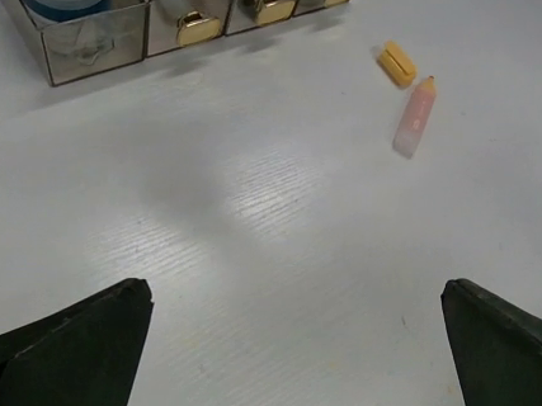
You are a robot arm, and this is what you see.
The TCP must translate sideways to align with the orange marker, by 4.4 inches to the right.
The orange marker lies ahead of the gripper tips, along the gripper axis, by 12.9 inches.
